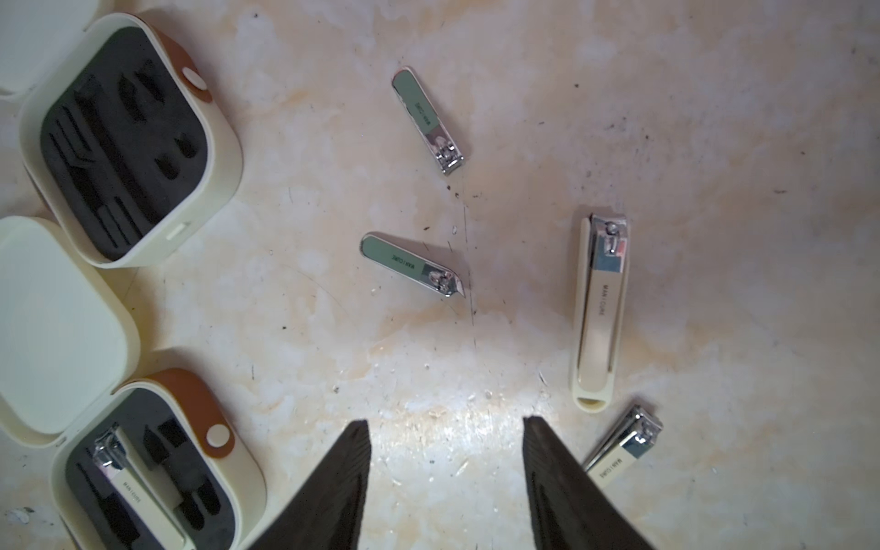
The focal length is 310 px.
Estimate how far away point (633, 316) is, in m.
0.153
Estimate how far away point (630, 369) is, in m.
0.154
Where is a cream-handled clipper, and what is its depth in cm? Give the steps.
Location: (603, 256)
Opposite edges: (591, 412), (606, 216)
Apparent size = √((606 − 591)² + (412 − 216)²) = 197 px
Real size ≈ 9.0 cm
Depth = focal length × real size ÷ apparent size = 310 × 9.0 ÷ 197 = 14.2 cm
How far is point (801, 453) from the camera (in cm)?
14.3
